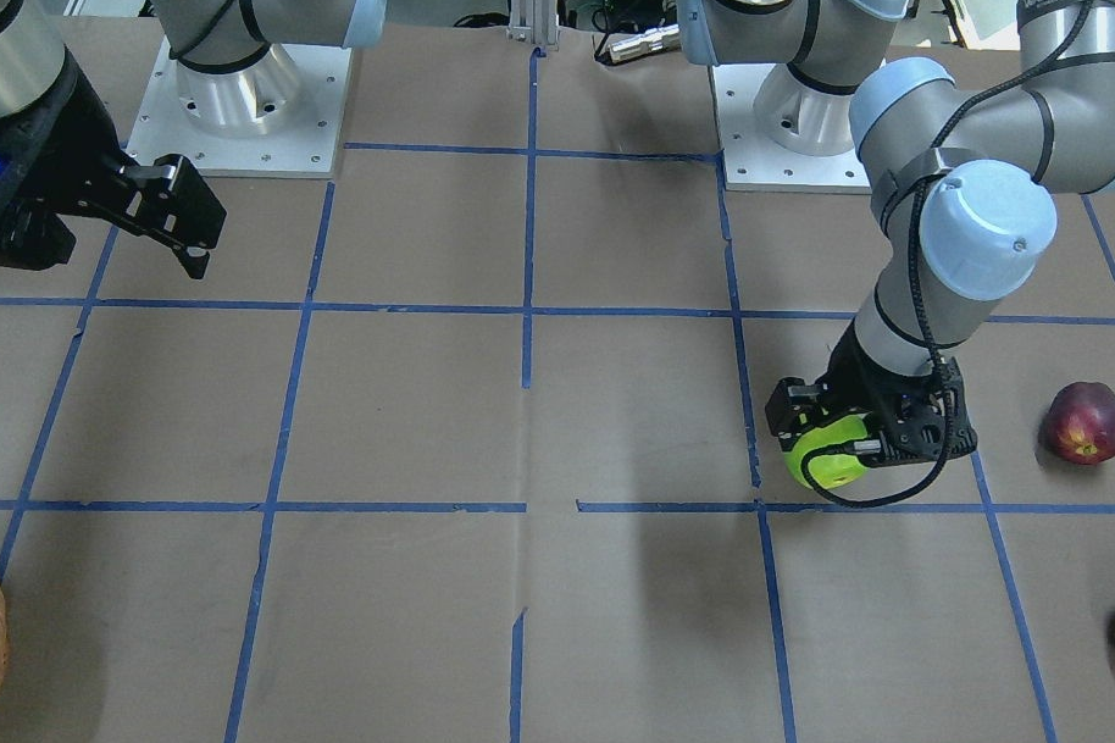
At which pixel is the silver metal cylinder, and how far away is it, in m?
(642, 43), 1.177 m
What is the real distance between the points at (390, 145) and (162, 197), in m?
0.634
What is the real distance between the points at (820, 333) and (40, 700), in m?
0.846
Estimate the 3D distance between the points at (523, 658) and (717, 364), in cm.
38.0
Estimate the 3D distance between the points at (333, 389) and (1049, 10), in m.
0.725
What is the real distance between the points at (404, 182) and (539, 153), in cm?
17.5
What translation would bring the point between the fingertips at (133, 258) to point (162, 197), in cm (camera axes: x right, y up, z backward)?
6.7, 2.1, 9.2
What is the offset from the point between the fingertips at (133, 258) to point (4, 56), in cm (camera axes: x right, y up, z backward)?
4.2, 6.5, 18.8
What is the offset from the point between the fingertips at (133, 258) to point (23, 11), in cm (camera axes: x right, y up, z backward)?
4.9, 8.7, 18.5
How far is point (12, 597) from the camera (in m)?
0.773
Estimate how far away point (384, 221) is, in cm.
102.9
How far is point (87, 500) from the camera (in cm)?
83.4
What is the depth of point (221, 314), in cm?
94.9
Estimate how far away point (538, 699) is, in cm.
76.4
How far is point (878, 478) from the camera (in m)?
0.890
